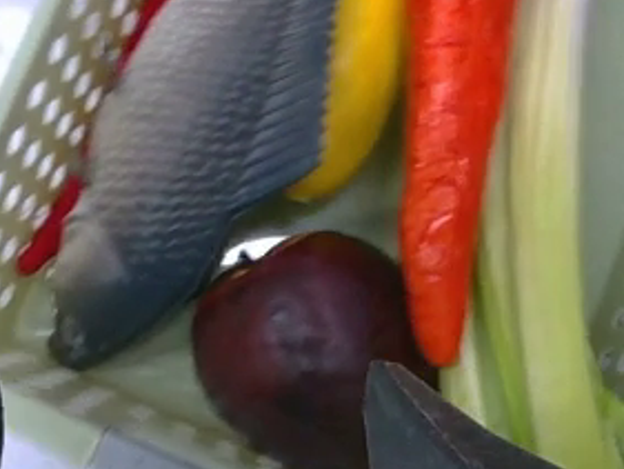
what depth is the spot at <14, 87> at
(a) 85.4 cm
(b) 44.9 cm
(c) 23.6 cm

(c)

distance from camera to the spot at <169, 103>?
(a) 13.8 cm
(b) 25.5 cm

(b)

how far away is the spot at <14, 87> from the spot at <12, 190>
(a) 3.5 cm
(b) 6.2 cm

(a)

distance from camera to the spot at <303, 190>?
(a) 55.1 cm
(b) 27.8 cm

(b)

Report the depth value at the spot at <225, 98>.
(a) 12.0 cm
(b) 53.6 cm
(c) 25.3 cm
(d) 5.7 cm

(c)

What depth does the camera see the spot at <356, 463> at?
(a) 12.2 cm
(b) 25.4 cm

(b)

